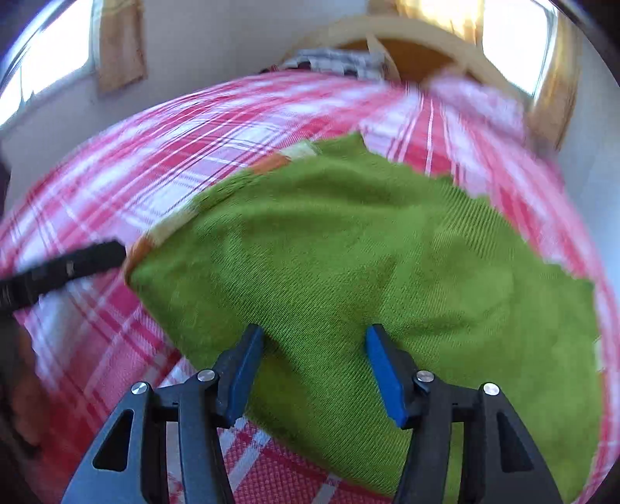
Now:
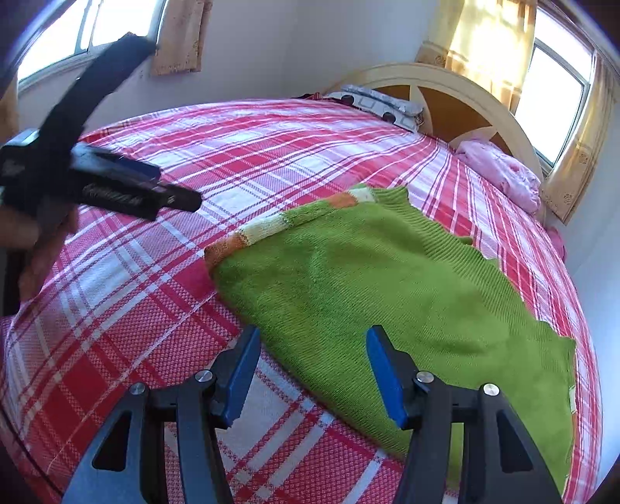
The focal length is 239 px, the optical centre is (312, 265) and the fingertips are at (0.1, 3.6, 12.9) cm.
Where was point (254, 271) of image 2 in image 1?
[164, 274]
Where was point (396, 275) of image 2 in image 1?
[347, 238]
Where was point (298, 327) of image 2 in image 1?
[216, 332]
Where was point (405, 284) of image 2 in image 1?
[361, 247]
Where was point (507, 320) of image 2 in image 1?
[509, 269]
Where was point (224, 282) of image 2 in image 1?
[140, 294]
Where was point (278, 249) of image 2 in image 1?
[187, 243]
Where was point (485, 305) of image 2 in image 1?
[478, 254]
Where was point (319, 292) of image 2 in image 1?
[237, 282]
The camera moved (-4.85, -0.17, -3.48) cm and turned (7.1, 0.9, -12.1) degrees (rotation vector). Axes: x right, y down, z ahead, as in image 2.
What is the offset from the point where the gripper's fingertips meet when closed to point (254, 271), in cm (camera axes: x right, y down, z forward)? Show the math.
Same point in image 1: (164, 274)
Lens distortion: too large to triangulate
Depth ≈ 15.0 cm
Right of the camera = (x - centre x) * depth / focal length = (254 - 312) * 15.0 / 239 = -3.6 cm
Down from the camera = (y - centre y) * depth / focal length = (271 - 265) * 15.0 / 239 = 0.4 cm
Offset = (right, down, depth) - fingertips = (-3.6, 0.4, 15.0) - (0.1, 3.6, 12.9) = (-3.7, -3.2, 2.1) cm
Would the fingertips close on that exact spot? no
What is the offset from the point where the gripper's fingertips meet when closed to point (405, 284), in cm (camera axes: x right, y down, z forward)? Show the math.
Same point in image 1: (361, 247)
Lens distortion: too large to triangulate
Depth ≈ 17.3 cm
Right of the camera ≈ 7.1 cm
Down from the camera ≈ 1.5 cm
Offset = (right, down, depth) - fingertips = (7.1, 1.5, 17.3) - (0.1, 3.6, 12.9) = (7.0, -2.1, 4.4) cm
Would the fingertips close on that exact spot? no
